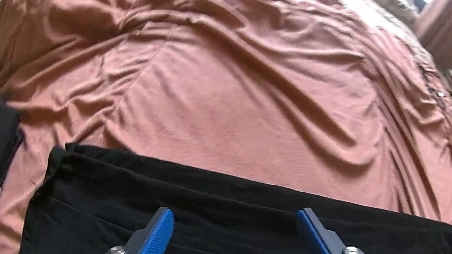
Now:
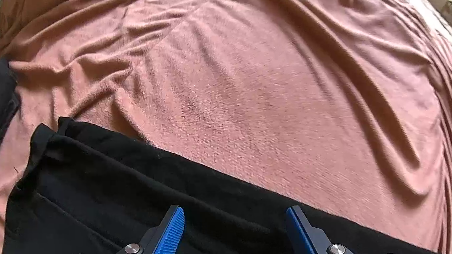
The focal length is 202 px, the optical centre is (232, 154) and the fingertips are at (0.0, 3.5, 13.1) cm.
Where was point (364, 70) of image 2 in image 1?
[290, 80]
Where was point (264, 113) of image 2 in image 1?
[211, 125]
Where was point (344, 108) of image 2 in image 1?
[273, 111]
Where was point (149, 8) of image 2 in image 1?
[121, 56]
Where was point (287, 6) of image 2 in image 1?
[225, 41]
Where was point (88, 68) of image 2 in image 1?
[81, 107]
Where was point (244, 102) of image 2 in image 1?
[196, 119]
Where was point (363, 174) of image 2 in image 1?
[296, 156]
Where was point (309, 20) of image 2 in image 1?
[242, 50]
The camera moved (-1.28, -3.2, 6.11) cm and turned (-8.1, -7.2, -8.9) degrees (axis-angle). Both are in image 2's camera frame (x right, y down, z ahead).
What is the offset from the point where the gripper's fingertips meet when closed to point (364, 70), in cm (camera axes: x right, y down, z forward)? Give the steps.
In image 1: (290, 80)
Lens distortion: too large to triangulate
Estimated depth ≈ 16.5 cm
Right of the camera ≈ 13.9 cm
Down from the camera ≈ -8.8 cm
From the fingertips = (right, down, depth) − fingertips = (13.9, -8.8, 16.5) − (0.0, 3.5, 13.1) = (13.9, -12.3, 3.4) cm
Would closing now pinch that exact spot? no
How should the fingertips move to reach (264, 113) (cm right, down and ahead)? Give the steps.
In image 1: (211, 125)
Lens distortion: small
With the camera's turn undone = (211, 125) rotated by (8.1, 7.2, 8.9) degrees = (243, 94)
Parallax in x = 243 − 264 = -21 px
Pixels from centre = 243 − 232 = 11 px
Depth = (focal length × move right − pixels from centre × move ahead) ÷ parallax = (202 × (-1.28) − 11 × 6.11) ÷ (-21) = (-258.56 − 67.21) ÷ (-21) = -325.77 ÷ (-21) = 15.5 cm
Right of the camera = (x − centre x) × depth ÷ focal length = (264 − 232) × 15.5 ÷ 202 = 2.5 cm
Down from the camera = (y − centre y) × depth ÷ focal length = (113 − 154) × 15.5 ÷ 202 = -3.1 cm
From the fingertips = (right, down, depth) − fingertips = (2.5, -3.1, 15.5) − (0.0, 3.5, 13.1) = (2.5, -6.6, 2.4) cm
Would closing now pinch that exact spot? no
